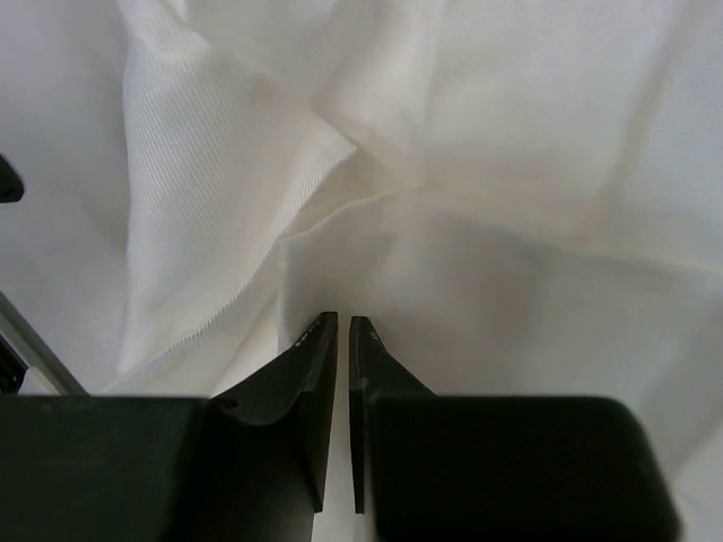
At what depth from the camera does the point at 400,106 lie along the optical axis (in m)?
0.181

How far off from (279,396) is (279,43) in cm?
17.3

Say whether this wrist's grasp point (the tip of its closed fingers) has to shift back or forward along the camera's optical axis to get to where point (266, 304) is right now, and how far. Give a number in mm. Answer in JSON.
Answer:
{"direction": "forward", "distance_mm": 41}

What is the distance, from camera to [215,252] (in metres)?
0.185

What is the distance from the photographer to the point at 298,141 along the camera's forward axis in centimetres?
18.1

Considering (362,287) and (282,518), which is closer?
(282,518)

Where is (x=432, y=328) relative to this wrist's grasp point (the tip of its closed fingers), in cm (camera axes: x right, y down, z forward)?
(3.4, 0.3, 2.6)

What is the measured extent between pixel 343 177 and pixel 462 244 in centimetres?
5.5

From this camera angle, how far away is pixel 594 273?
0.166 m

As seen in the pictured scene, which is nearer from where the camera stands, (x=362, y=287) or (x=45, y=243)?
(x=362, y=287)

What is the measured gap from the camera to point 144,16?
0.600ft

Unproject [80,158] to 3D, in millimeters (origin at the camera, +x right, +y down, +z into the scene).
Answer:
(-180, -76, 280)

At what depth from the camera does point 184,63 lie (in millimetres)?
172

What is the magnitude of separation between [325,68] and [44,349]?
1.131 feet

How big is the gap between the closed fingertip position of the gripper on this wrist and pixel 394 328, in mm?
32

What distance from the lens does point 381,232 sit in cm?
17.2

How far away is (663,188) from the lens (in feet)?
0.491

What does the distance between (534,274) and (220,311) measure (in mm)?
129

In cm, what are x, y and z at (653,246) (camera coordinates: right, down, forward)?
(10.4, -1.1, 15.6)

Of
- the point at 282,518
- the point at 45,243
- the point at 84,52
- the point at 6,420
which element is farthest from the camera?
the point at 45,243

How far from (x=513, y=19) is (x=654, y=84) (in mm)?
53

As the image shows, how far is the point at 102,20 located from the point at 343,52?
15.5 cm

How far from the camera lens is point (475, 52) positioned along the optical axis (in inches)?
6.53

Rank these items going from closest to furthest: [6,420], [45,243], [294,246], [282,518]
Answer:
[6,420], [282,518], [294,246], [45,243]

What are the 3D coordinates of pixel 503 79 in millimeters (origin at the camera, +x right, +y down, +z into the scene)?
(53, -74, 164)

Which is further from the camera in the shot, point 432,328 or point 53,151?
point 53,151

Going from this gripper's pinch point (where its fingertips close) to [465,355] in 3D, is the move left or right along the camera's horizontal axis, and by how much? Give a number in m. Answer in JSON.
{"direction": "right", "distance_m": 0.048}
